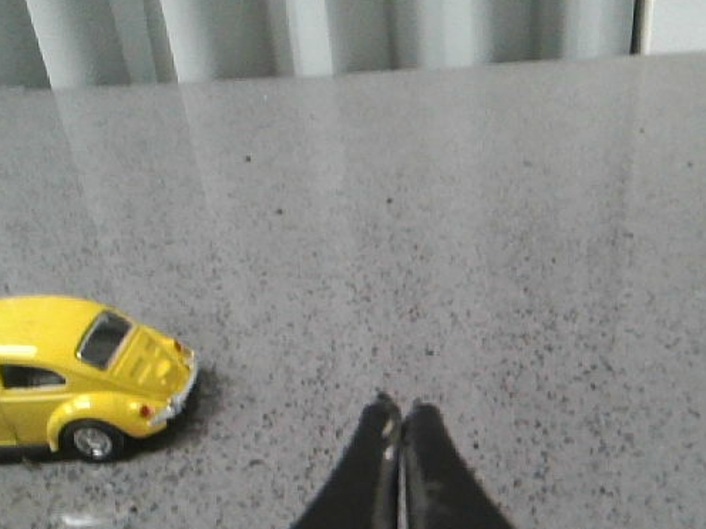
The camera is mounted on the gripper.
### Looking at this photo, what's the depth of pixel [554, 458]?
20.4 cm

### Which one is more in the foreground, pixel [221, 81] or pixel [241, 469]?
pixel [241, 469]

### Which is at a greater distance from the camera, pixel [256, 303] or pixel [185, 172]?
pixel [185, 172]

